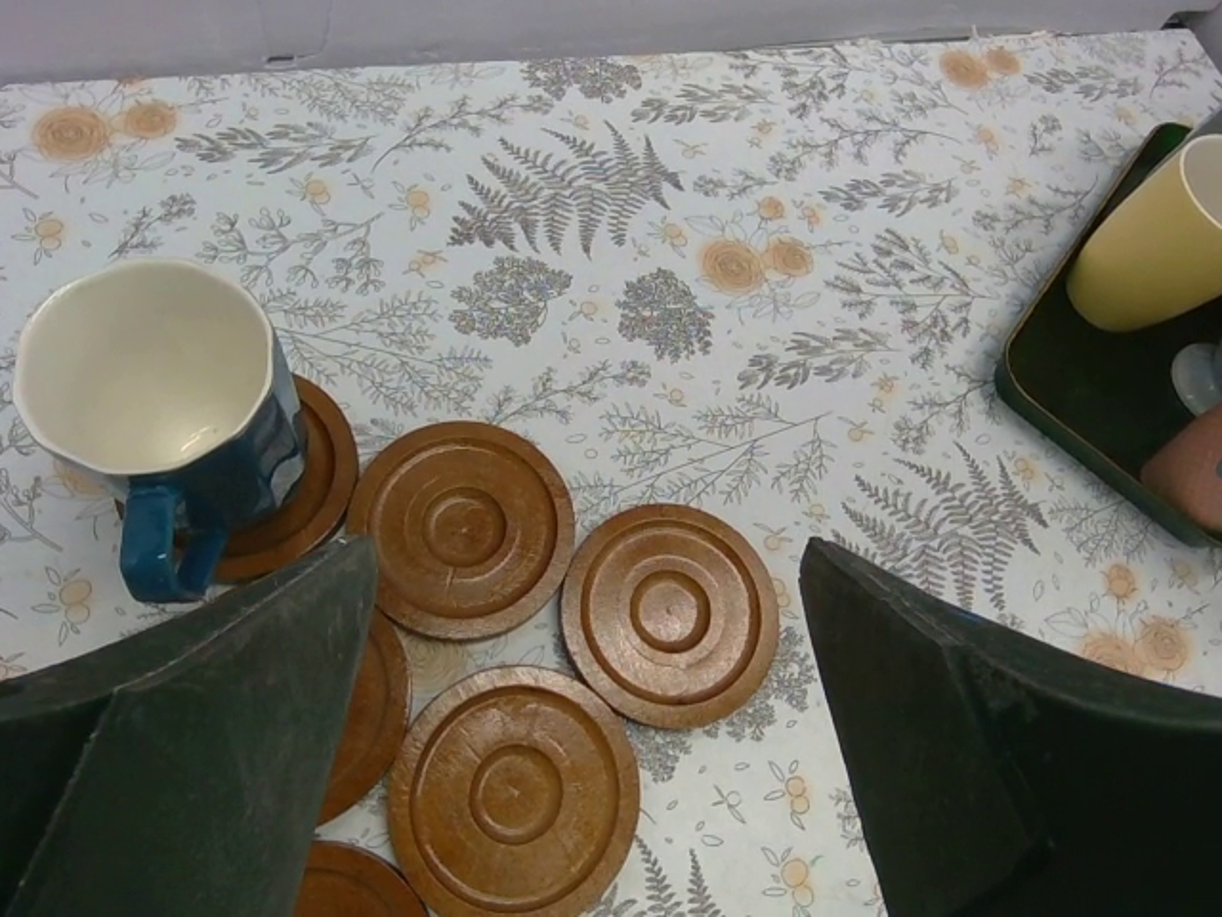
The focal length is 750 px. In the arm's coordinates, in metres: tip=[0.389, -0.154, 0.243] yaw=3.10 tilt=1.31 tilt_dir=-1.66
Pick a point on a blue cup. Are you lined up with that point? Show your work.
Blue cup: pixel (155, 381)
Where the gripper would land if lowered straight down: (507, 696)
Offset right in the picture ≈ -0.148 m
Offset up in the picture ≈ 0.105 m
Picture right, in the arm's axes = (cos(yaw), sin(yaw)) = (cos(3.10), sin(3.10)) = (-0.999, 0.042)
Picture up, in the arm's axes = (-sin(yaw), cos(yaw)) = (-0.042, -0.999)
Move = offset right · picture right + offset up · picture up = -0.148 · (-0.999, 0.042) + 0.105 · (-0.042, -0.999) = (0.143, -0.111) m
New position = tip + move = (0.389, -0.154) + (0.143, -0.111) = (0.532, -0.265) m
Distance to move = √(0.143² + (-0.111)²) = 0.181 m
Lined up (within 0.02 m)? 0.181 ≥ 0.02, so no
